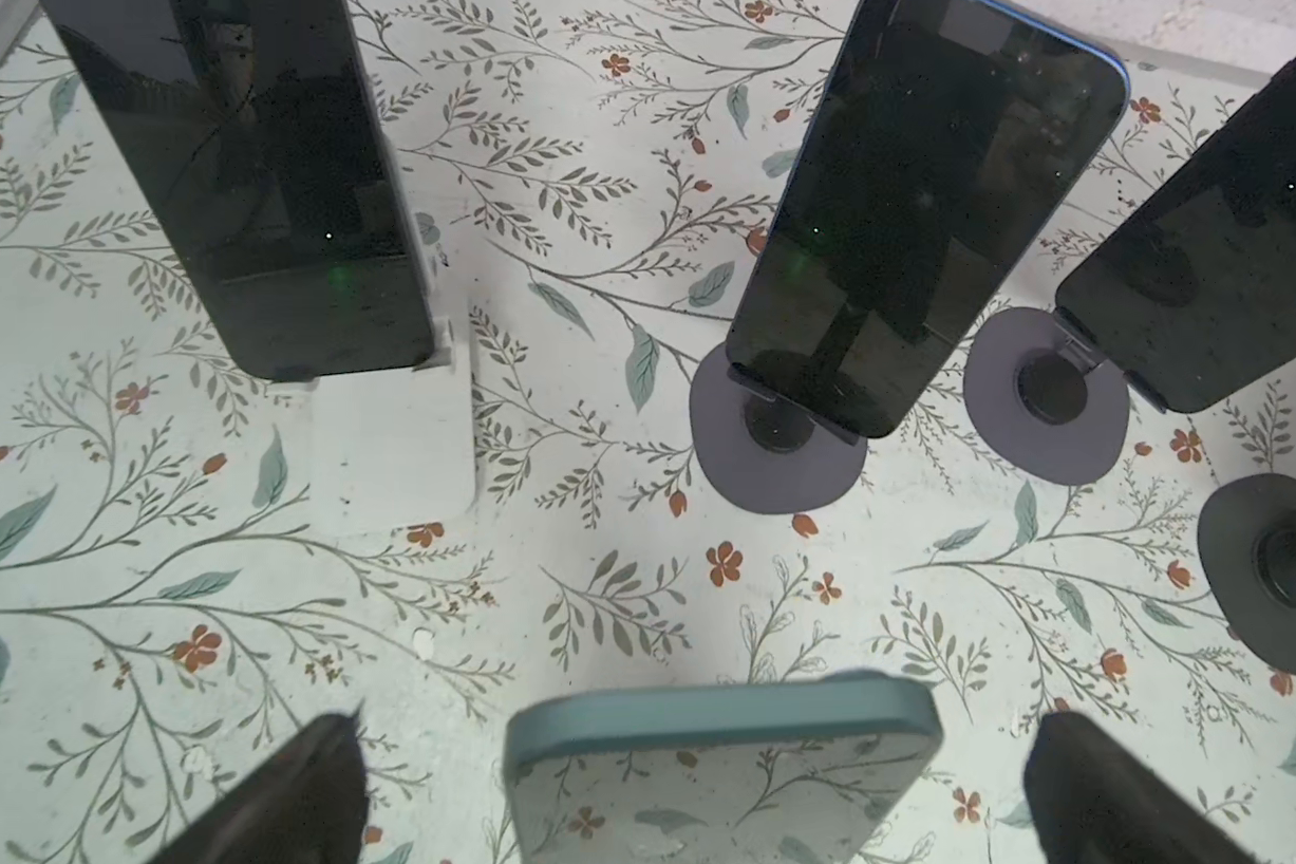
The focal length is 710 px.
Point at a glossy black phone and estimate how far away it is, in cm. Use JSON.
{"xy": [199, 17], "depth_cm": 18.7}
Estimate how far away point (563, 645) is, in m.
0.281
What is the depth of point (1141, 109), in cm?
40.9
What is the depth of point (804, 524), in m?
0.306
